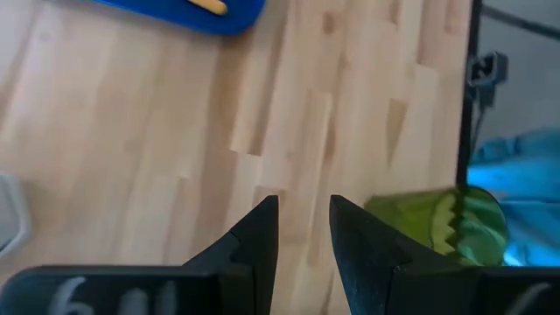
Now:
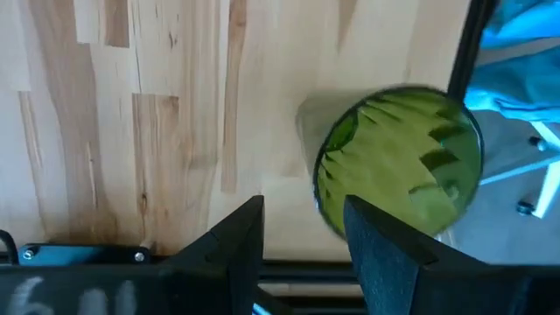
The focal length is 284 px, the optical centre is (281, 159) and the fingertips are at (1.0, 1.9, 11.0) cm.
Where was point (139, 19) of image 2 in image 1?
[271, 141]
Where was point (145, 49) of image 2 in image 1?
[271, 158]
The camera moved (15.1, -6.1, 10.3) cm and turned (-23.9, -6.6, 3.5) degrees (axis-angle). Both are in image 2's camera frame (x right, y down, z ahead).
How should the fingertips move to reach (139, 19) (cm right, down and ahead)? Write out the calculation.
Match in image 1: (271, 141)
Lens distortion: small
Without the rotation = (271, 141) rotated by (23.9, 6.6, -3.5) degrees = (300, 10)
Disparity in x = 300 - 139 = 161 px
Pixels from centre = 300 - 281 = 19 px
Depth = (focal length * move right - pixels from centre * move ahead) / disparity = (284 * 15.1 - 19 * 10.3) / 161 = (4288.4 - 195.7) / 161 = 4092.7 / 161 = 25.4 cm
Right of the camera ~ -12.9 cm
Down from the camera ~ -12.7 cm
From the fingertips = (right, down, depth) - fingertips = (-12.9, -12.7, 25.4) - (1.0, 1.9, 11.0) = (-13.9, -14.6, 14.4) cm
If I closed now, would that point be between the fingertips? no
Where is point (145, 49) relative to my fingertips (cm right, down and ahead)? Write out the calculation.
Match in image 1: (271, 158)
Lens distortion: small
Without the rotation = (271, 158) rotated by (23.9, 6.6, -3.5) degrees = (301, 31)
Disparity in x = 301 - 145 = 156 px
Pixels from centre = 301 - 281 = 20 px
Depth = (focal length * move right - pixels from centre * move ahead) / disparity = (284 * 15.1 - 20 * 10.3) / 156 = (4288.4 - 206) / 156 = 4082.4 / 156 = 26.2 cm
Right of the camera ~ -12.7 cm
Down from the camera ~ -10.3 cm
From the fingertips = (right, down, depth) - fingertips = (-12.7, -10.3, 26.2) - (1.0, 1.9, 11.0) = (-13.7, -12.2, 15.2) cm
If I closed now, would that point be between the fingertips? no
